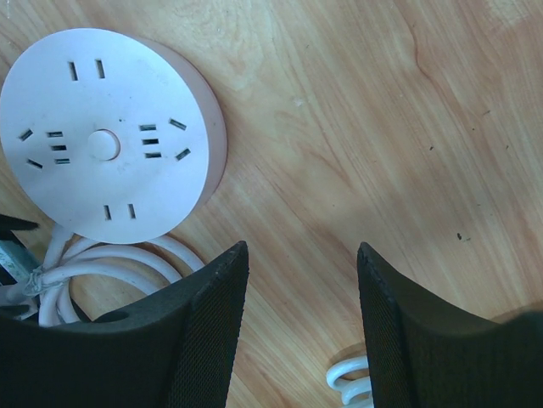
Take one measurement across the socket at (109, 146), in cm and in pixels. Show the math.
Physical span ≈ 9.9 cm
Edge pixels: (95, 239), (127, 36)
Span in the image = √((127 − 95)² + (239 − 36)²) = 206 px
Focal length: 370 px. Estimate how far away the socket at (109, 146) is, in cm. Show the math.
Depth = focal length × physical span / span in the image = 370 × 9.9 / 206 = 17.8 cm
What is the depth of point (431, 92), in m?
0.183
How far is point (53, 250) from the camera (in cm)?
20.3
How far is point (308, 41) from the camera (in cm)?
17.9
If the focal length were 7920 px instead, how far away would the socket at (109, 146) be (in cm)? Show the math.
Depth = focal length × physical span / span in the image = 7920 × 9.9 / 206 = 380.6 cm
